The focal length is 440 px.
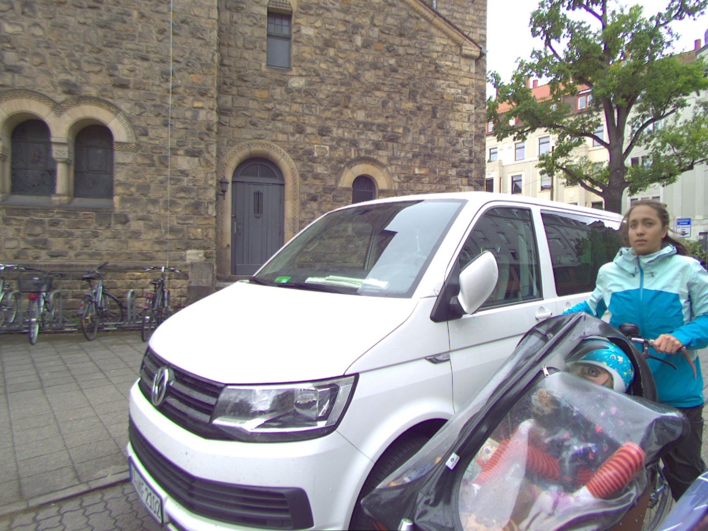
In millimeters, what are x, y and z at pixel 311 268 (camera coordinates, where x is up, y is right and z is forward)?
(-21, -325, 3392)

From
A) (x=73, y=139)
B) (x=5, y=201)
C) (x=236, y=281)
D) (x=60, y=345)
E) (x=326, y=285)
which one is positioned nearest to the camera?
(x=326, y=285)

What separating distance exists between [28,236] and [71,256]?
0.76m

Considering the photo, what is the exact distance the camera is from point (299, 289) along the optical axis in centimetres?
230

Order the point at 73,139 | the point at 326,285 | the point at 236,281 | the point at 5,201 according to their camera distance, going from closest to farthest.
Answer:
the point at 326,285
the point at 236,281
the point at 5,201
the point at 73,139

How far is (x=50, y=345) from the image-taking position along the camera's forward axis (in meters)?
6.58

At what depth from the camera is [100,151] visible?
8.72m

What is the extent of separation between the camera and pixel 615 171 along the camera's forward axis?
85.7 ft

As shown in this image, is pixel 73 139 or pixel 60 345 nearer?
pixel 60 345

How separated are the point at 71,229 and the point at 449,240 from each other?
8.35m

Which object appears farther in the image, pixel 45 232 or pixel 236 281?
pixel 45 232

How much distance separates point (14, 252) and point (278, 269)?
7.28 m

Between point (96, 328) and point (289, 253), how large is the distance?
5.73 metres

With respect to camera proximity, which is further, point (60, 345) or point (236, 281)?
point (60, 345)

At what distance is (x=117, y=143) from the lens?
8402 mm

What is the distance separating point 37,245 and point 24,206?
715mm

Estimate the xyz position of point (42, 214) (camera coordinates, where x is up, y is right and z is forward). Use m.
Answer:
(0.91, -5.73, 8.14)

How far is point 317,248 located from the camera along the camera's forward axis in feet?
11.3

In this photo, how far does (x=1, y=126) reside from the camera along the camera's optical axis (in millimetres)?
7975

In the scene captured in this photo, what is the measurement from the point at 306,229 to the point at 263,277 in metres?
0.68

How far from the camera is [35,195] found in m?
8.44

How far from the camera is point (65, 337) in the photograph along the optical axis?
7256mm

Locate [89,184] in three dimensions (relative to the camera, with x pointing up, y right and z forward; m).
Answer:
(1.53, -5.18, 8.65)
